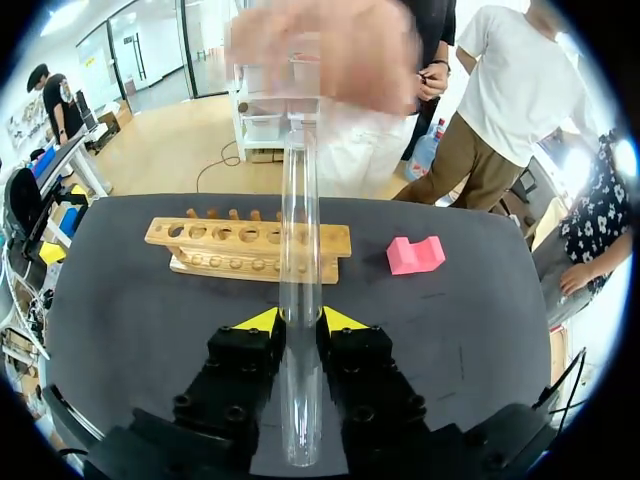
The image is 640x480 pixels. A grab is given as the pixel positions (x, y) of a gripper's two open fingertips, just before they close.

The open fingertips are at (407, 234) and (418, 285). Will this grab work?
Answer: Yes

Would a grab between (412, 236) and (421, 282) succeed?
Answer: Yes

